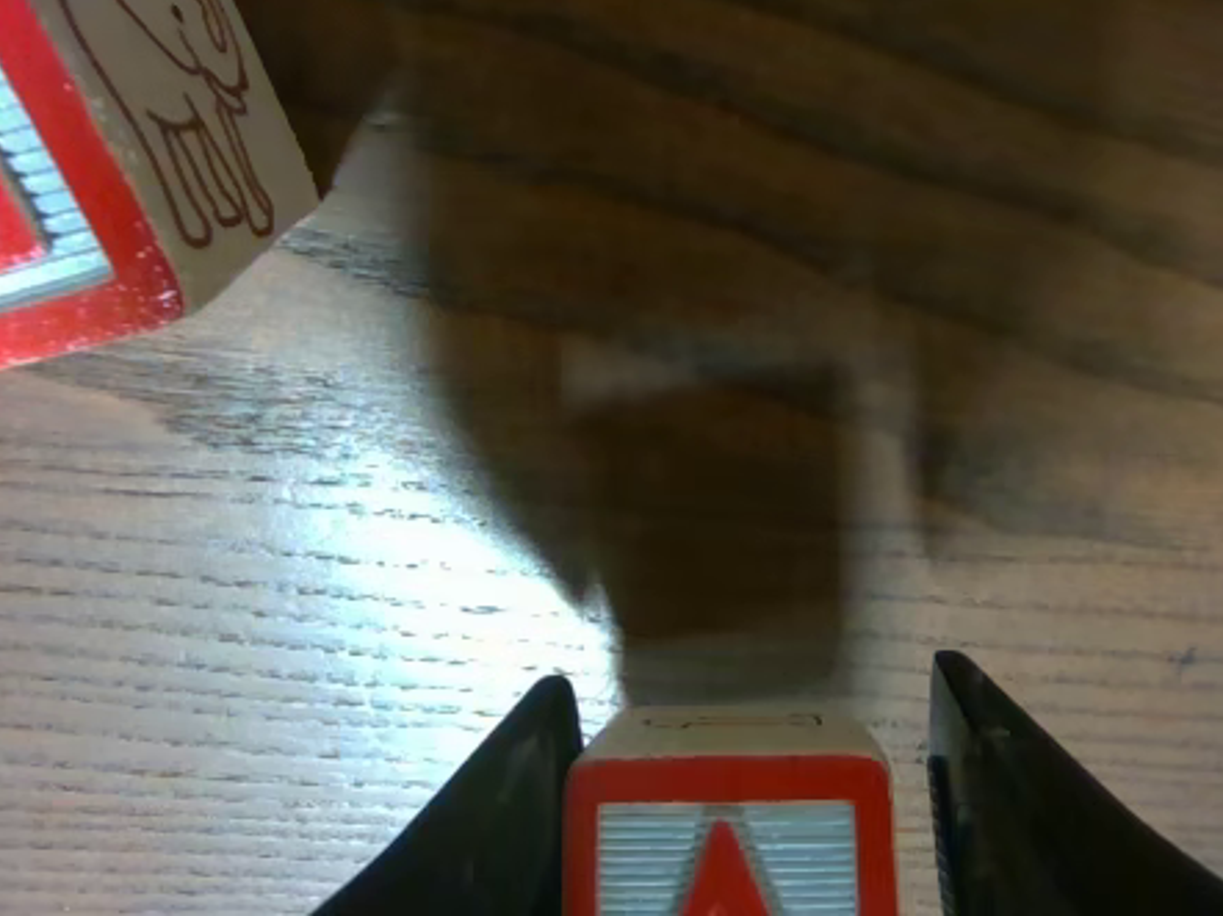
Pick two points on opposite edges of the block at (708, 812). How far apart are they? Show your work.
Real size ≈ 2.8 cm
Opposite edges: (568, 812), (892, 812)
Size in pixels = 892 - 568 = 324 px
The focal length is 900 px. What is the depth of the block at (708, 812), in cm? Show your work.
Distance = focal length * real size / size in pixels = 900 * 2.8 / 324 = 7.8 cm
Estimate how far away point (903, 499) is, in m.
0.107
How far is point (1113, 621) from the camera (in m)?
0.118
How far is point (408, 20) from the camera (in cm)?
8.0
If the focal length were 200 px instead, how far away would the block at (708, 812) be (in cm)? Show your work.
Distance = focal length * real size / size in pixels = 200 * 2.8 / 324 = 1.7 cm
